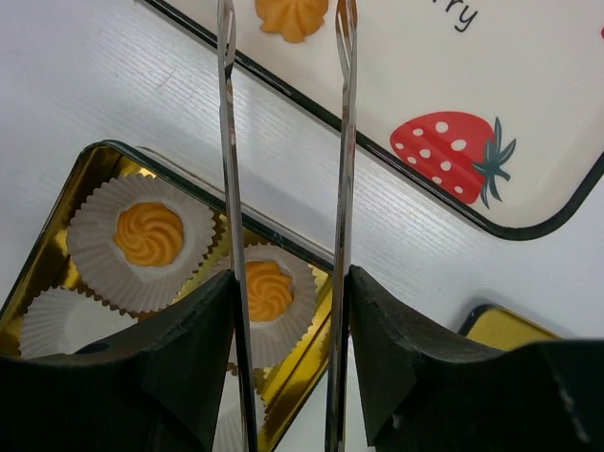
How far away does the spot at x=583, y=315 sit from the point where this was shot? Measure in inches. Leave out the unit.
10.7
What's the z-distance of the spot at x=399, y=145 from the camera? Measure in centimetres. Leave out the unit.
23.9
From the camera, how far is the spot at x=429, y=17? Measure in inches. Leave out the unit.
9.1
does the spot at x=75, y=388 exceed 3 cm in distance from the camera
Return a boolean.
True
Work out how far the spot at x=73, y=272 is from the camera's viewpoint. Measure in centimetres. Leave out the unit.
21.7
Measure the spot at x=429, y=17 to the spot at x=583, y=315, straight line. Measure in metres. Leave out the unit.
0.236
